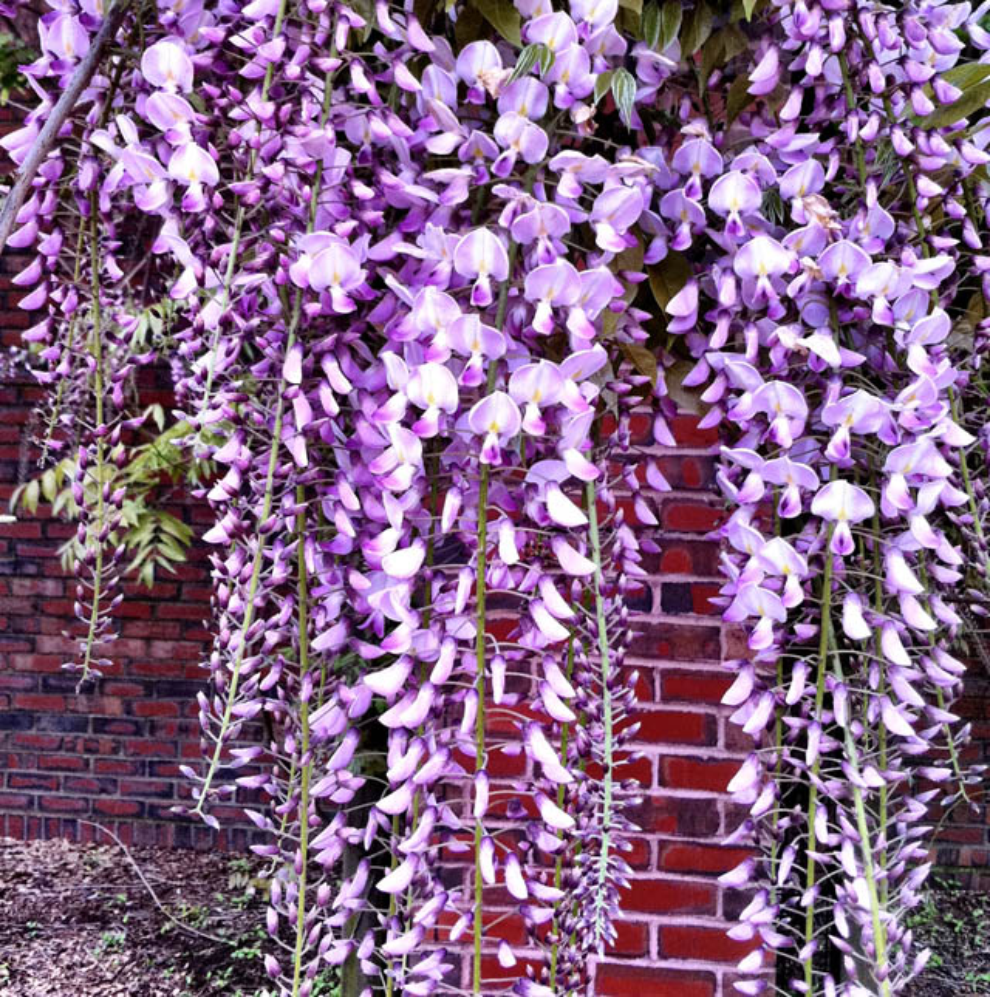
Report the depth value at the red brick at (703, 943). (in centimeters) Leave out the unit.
291.1
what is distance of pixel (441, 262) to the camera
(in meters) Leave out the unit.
2.217
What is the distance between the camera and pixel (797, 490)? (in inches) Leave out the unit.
88.1
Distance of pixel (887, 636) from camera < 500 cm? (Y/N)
Y.
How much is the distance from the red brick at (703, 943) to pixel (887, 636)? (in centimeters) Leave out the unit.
89.4
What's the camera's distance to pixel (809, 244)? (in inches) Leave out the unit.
88.8
